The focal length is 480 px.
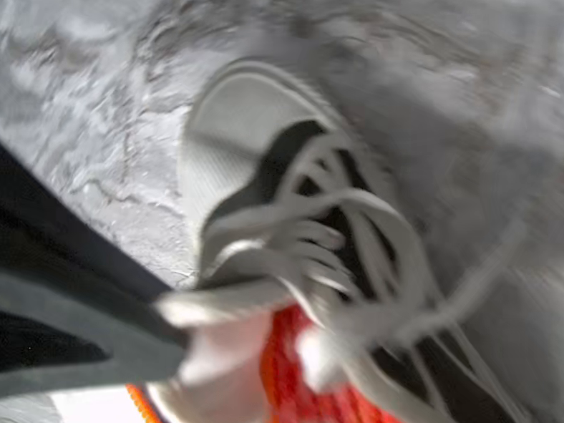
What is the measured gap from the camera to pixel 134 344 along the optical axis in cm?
11.3

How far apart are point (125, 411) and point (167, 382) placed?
0.19m

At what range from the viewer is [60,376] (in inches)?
4.56

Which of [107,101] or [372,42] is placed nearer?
[372,42]

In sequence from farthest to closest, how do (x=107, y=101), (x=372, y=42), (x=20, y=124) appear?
(x=20, y=124), (x=107, y=101), (x=372, y=42)

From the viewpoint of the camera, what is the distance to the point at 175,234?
0.950ft

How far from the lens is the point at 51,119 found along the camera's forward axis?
35.2 cm

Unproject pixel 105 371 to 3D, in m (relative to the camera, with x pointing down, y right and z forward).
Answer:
(0.034, -0.038, 0.116)

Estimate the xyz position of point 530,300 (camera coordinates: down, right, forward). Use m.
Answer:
(0.034, 0.104, 0.184)

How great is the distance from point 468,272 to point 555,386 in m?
0.06

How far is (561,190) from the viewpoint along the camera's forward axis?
7.15 inches

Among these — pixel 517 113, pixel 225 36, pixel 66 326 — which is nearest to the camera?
pixel 66 326

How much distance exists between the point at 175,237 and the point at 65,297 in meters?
0.18

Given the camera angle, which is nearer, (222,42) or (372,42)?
(372,42)

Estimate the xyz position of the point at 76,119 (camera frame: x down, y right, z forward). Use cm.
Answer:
(-4.9, -12.0, 33.9)

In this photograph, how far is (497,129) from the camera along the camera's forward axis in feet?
0.65

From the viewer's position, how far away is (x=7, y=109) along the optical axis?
1.230ft

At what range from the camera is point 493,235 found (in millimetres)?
195

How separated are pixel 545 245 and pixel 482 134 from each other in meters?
0.05

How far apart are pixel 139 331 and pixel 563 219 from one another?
0.532 ft

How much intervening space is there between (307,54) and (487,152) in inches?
4.08

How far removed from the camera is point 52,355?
0.12 meters

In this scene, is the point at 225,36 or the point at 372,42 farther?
the point at 225,36
